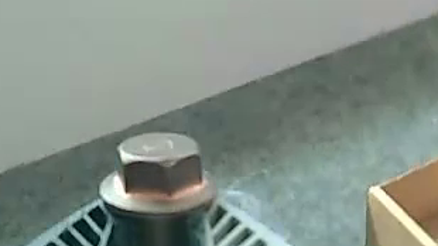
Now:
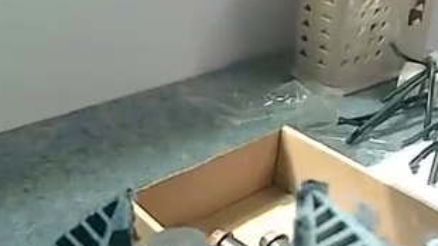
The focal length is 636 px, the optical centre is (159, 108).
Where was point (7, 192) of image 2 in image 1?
[242, 161]
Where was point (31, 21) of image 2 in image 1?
out of view
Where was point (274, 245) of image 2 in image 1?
out of view
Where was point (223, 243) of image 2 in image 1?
out of view
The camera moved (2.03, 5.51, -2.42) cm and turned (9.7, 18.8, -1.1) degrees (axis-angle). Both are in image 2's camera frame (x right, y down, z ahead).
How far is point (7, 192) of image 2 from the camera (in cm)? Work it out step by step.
Same point in image 1: (242, 161)
Lens distortion: small
With the camera's turn undone = (242, 161) rotated by (-9.7, -18.8, 1.1) degrees = (28, 274)
Disparity in y = 274 − 192 = 82 px
Pixels from centre = 274 − 108 = 166 px
Depth = (focal length × move down − pixels from centre × move ahead) ÷ disparity = (636 × 5.51 − 166 × (-2.42)) ÷ 82 = (3504.36 − (-401.72)) ÷ 82 = 3906.08 ÷ 82 = 47.6 cm
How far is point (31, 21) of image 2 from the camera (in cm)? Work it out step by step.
Same point in image 1: out of view, so can't triangulate
Estimated depth ≈ 53.6 cm
